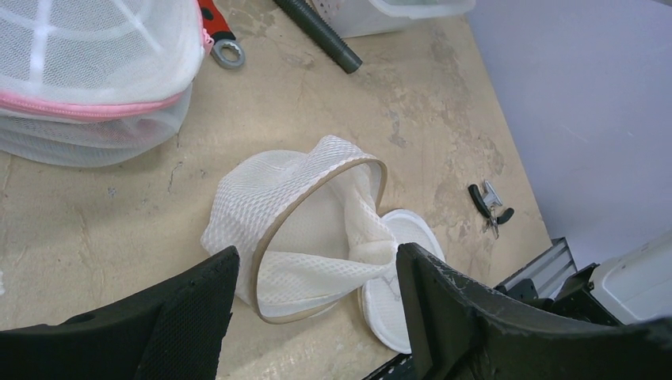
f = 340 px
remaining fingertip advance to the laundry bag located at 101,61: 8.7 centimetres.
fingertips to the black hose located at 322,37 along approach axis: 34.0 centimetres.
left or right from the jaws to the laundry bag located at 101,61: Left.
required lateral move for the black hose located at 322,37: Left.
